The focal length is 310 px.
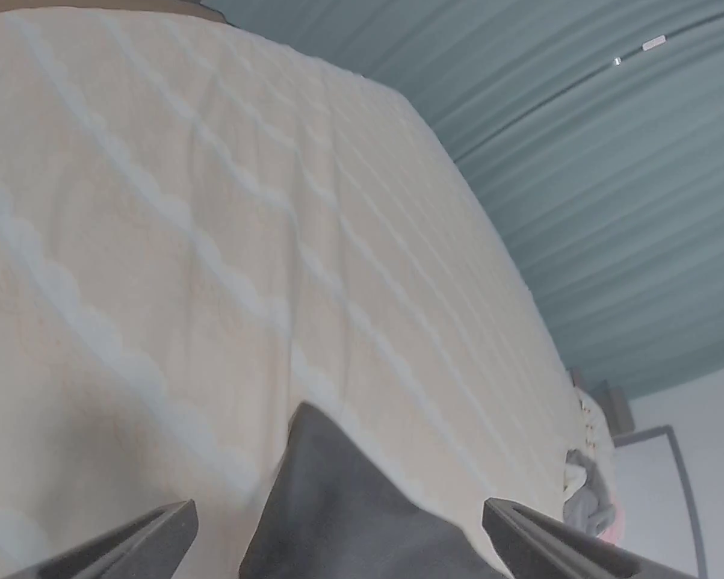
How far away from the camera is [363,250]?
0.290 m

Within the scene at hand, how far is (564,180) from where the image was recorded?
124.5 centimetres

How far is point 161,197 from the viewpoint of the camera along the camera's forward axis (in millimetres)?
153

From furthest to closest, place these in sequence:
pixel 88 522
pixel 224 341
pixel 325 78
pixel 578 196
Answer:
1. pixel 578 196
2. pixel 325 78
3. pixel 224 341
4. pixel 88 522

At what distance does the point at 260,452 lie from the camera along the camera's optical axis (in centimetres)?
12.7

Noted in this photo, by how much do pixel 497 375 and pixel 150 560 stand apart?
46.4cm

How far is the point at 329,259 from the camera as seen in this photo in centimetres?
24.2

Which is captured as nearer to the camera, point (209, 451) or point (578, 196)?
point (209, 451)

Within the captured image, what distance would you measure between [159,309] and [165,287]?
0.012 m

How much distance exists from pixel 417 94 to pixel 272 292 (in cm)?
146.6

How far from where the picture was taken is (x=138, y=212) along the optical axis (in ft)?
0.452

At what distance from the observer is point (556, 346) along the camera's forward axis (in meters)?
1.574

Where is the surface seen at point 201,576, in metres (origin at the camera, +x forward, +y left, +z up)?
(0.079, 0.063, -0.109)

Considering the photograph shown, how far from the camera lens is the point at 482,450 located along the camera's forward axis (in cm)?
30.1

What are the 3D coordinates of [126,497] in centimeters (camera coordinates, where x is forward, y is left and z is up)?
(7.7, 8.5, -7.1)

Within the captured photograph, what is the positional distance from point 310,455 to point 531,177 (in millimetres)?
1515

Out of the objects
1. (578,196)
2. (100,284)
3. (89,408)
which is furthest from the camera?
(578,196)

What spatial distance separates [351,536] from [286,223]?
20.1 cm

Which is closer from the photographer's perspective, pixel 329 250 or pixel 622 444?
pixel 329 250

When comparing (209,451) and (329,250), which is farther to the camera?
(329,250)

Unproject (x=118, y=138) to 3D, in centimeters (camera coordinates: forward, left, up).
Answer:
(14.7, 13.7, 9.5)

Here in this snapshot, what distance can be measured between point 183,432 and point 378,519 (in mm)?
113

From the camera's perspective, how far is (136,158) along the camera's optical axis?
0.151 meters
